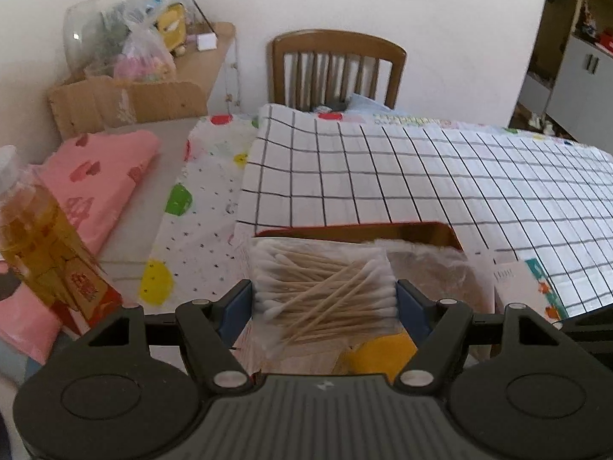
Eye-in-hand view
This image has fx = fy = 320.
Suppose a robot drags the plastic bag at <144, 59> a little to the left. Relative to the image, is that toward the centre or away from the centre?
A) away from the centre
B) toward the centre
Answer: A
For a grab at the centre of this view, which way should the robot correct to get the plastic bag at <144, 59>, right or left?
A) right
B) left
Answer: B
